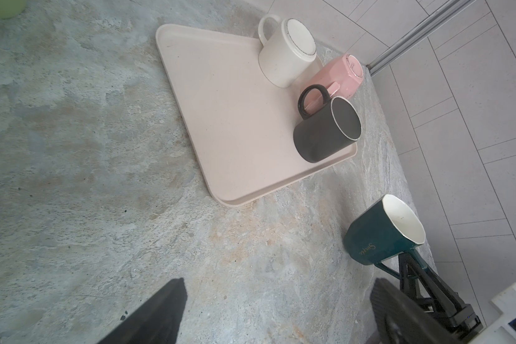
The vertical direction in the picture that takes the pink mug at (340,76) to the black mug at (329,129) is down.
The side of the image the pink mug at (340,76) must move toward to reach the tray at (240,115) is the left.
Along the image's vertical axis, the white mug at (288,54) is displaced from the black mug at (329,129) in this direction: up.
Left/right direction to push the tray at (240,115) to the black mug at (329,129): right.
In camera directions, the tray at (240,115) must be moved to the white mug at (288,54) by 7.9 cm right, 10.3 cm up and 1.8 cm forward.
